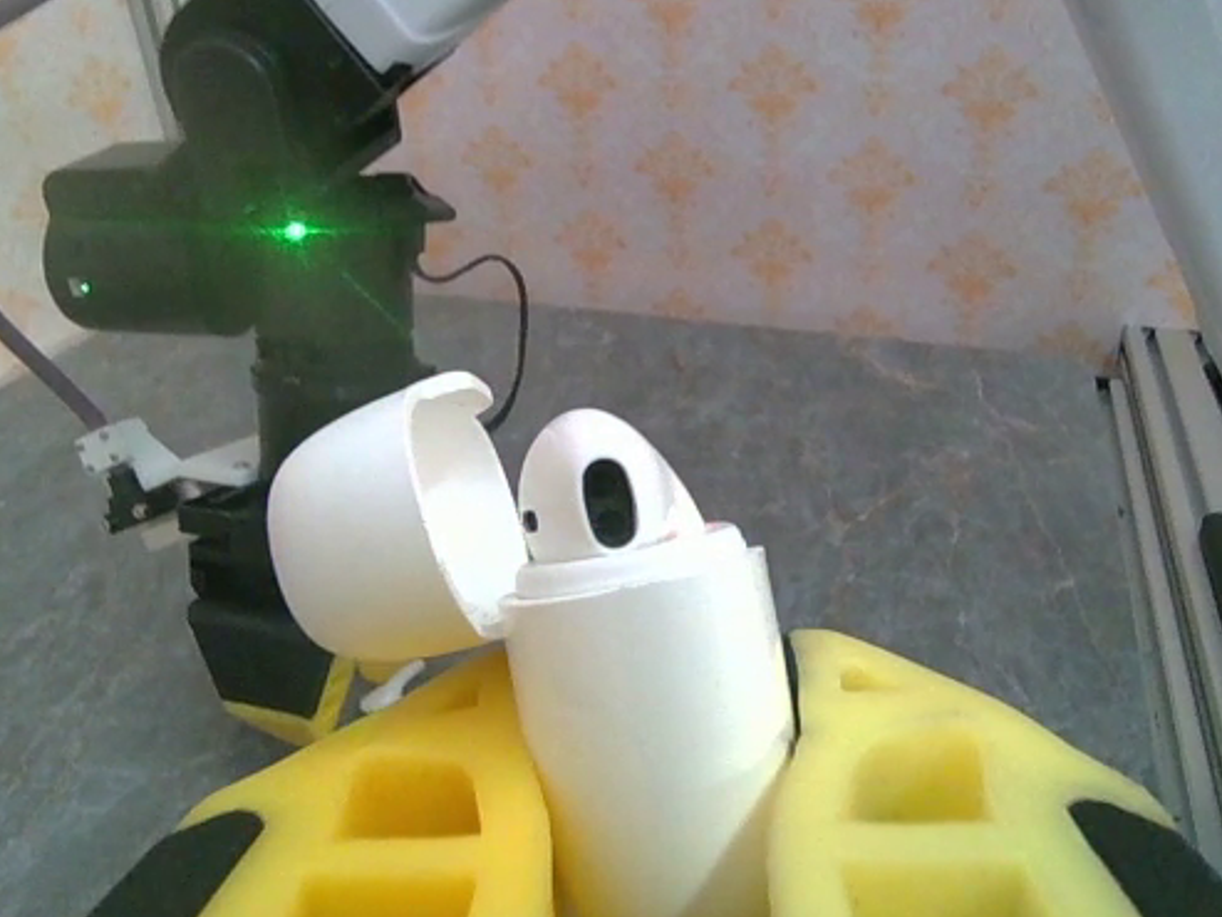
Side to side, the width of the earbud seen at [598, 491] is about 1.1 cm.
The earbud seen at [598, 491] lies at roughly 7.3 cm from the camera.
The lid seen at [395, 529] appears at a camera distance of 6.9 cm.
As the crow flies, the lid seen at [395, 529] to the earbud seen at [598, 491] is 1.5 cm.
